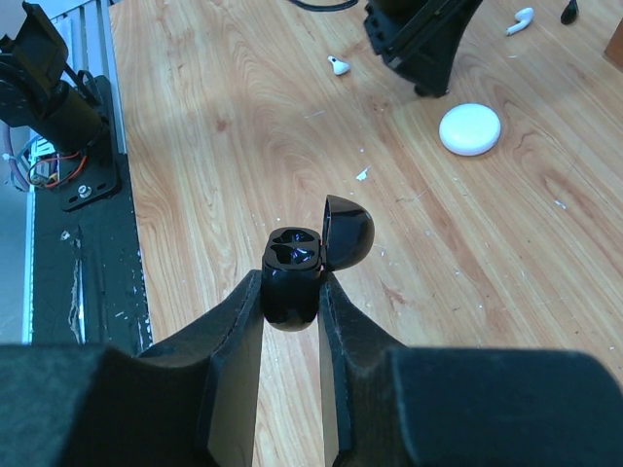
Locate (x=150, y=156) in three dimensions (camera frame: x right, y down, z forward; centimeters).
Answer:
(-17.8, -8.4, 42.3)

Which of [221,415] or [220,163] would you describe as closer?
[221,415]

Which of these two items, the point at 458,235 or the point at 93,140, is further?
the point at 93,140

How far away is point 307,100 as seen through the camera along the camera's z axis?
403mm

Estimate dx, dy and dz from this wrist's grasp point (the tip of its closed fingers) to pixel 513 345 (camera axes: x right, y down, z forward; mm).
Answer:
(148, 60, 110)

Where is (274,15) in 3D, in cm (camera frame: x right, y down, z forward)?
(-4.4, -27.6, 48.1)

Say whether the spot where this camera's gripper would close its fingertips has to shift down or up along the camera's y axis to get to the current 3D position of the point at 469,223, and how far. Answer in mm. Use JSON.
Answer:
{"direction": "up", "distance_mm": 26}

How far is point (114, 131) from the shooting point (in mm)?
451

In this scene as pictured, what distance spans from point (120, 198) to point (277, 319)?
0.343 metres

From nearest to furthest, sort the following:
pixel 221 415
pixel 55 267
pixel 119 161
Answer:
pixel 221 415
pixel 55 267
pixel 119 161

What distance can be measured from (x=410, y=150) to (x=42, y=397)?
0.347 meters

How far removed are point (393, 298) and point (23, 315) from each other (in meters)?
0.353

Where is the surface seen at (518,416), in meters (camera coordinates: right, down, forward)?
(0.017, 0.015, 0.030)

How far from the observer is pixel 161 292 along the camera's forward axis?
34.4 centimetres

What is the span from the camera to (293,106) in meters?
0.404

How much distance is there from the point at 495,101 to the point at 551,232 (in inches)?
5.34

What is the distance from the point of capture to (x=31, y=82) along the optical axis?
1.111 ft

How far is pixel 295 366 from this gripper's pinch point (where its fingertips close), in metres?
0.162

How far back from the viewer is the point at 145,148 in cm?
43.1

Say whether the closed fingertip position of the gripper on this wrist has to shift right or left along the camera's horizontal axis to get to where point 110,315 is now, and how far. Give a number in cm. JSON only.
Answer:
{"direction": "left", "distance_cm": 17.5}

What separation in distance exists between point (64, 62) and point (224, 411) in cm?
43.2

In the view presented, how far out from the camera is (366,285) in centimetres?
30.2

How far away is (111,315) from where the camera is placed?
344 millimetres

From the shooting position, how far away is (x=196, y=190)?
1.266 feet

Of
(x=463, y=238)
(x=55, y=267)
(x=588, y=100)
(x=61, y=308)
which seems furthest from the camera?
(x=55, y=267)

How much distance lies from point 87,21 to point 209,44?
250mm

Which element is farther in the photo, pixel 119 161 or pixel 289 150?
pixel 119 161
